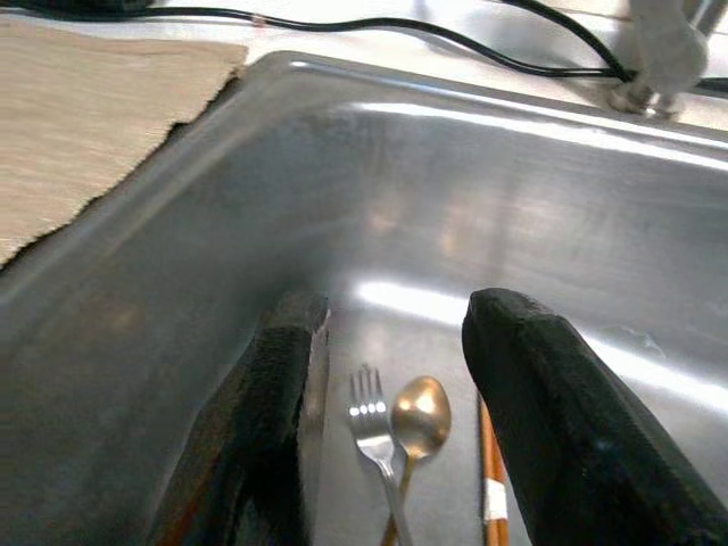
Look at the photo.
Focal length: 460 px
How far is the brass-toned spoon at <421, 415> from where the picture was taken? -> 13.0 in
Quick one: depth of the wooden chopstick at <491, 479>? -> 11.9 in
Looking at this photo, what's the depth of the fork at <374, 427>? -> 12.7 in
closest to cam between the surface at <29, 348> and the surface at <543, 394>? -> The surface at <543, 394>
